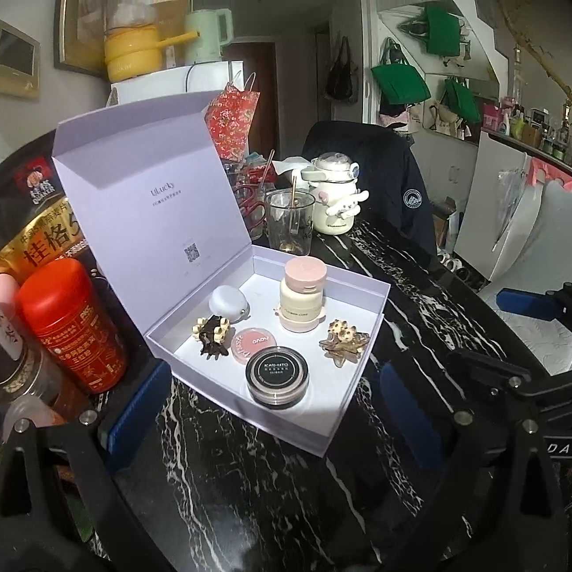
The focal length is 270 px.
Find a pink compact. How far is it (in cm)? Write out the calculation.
Location: (250, 340)
Opposite edges: (232, 354), (268, 331)
Apparent size = sqrt((268 - 232)^2 + (354 - 331)^2) = 43 px
Real size: about 5.5 cm
Distance from the camera = focal length * real size / apparent size = 270 * 5.5 / 43 = 34.5 cm
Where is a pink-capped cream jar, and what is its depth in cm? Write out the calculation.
Location: (301, 310)
Opposite edges: (300, 332), (303, 256)
Apparent size = sqrt((303 - 300)^2 + (332 - 256)^2) = 76 px
Real size: about 9.7 cm
Distance from the camera = focal length * real size / apparent size = 270 * 9.7 / 76 = 34.5 cm
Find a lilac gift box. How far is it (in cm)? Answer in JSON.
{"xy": [144, 181], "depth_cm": 27.1}
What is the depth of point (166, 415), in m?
0.262
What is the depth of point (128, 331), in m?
0.358
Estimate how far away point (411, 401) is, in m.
0.082
